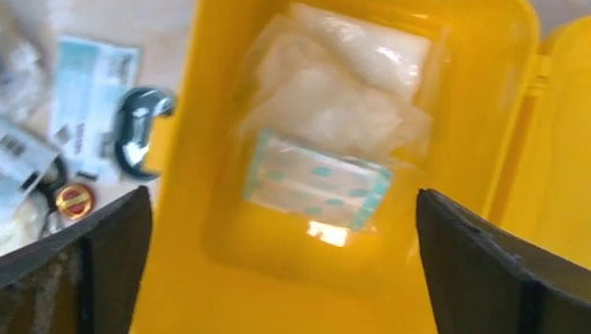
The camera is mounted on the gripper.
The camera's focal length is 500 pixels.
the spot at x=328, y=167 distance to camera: 0.313 metres
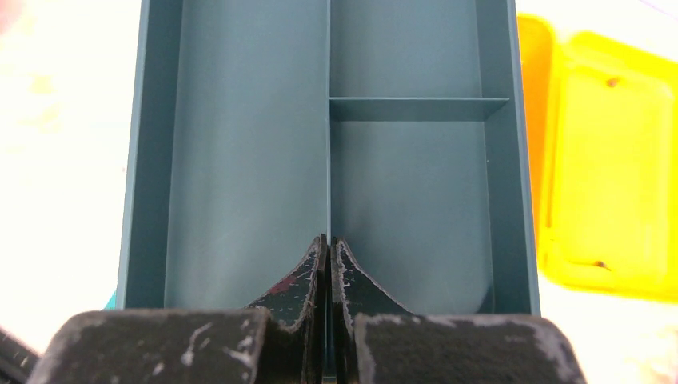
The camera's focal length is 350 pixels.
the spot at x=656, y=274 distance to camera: 0.309 metres
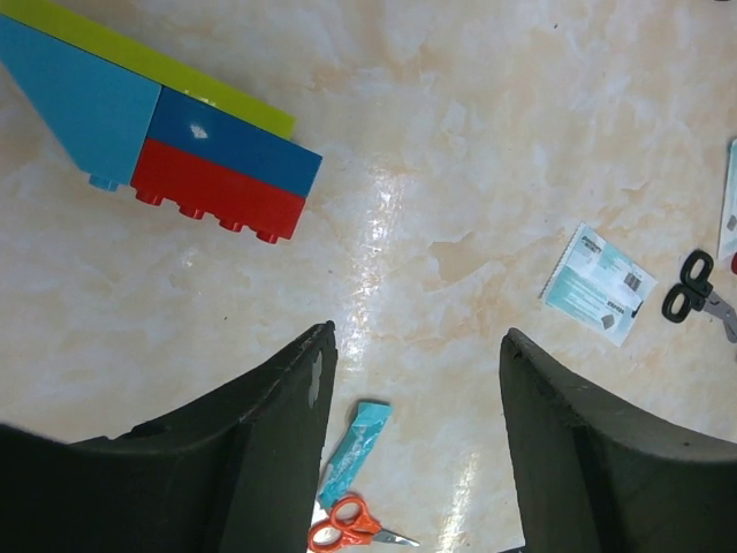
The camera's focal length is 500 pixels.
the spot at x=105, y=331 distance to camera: 0.231 metres
